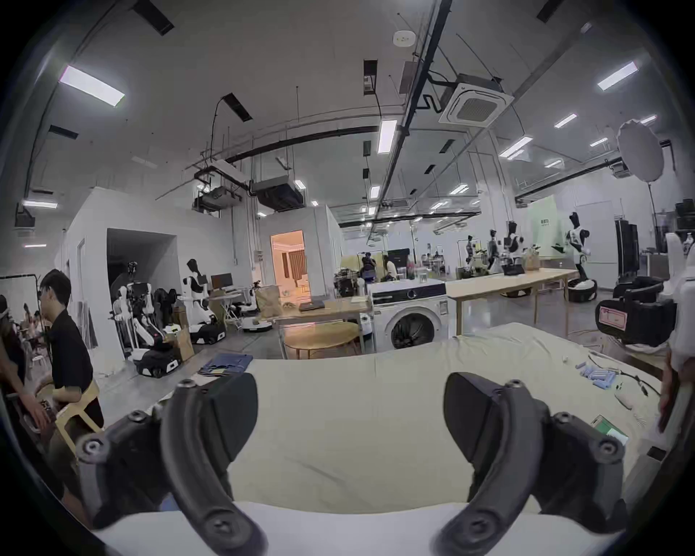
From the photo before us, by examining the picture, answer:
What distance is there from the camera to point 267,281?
6350 millimetres

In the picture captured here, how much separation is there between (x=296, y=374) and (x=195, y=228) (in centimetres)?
529.4

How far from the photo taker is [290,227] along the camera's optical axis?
246.82 inches

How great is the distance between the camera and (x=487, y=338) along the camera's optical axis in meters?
0.92

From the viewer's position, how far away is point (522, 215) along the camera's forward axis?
4919 mm

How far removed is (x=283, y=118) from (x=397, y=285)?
540.7 centimetres

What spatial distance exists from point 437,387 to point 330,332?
1.40 metres

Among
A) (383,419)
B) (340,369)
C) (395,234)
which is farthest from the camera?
(395,234)

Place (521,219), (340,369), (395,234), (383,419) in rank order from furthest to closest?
(395,234) > (521,219) > (340,369) > (383,419)

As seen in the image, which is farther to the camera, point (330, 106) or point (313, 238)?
point (313, 238)

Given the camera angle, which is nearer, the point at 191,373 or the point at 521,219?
the point at 191,373

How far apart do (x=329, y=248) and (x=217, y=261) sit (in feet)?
11.11

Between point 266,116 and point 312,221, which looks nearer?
point 266,116

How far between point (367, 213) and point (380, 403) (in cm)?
869.9

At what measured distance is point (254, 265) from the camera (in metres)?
5.91

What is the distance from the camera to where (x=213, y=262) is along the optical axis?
4844mm

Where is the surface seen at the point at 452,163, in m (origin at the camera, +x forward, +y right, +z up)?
(5.761, 3.568, 3.960)

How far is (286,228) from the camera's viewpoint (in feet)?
20.57

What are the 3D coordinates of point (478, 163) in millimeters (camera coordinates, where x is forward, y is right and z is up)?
(5177, 4272, 3760)

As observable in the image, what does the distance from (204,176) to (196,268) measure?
8.797 ft

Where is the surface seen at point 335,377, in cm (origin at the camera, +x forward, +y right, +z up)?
(85.6, -5.8, -44.2)

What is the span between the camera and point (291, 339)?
6.089 ft

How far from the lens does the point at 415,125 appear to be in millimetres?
4991
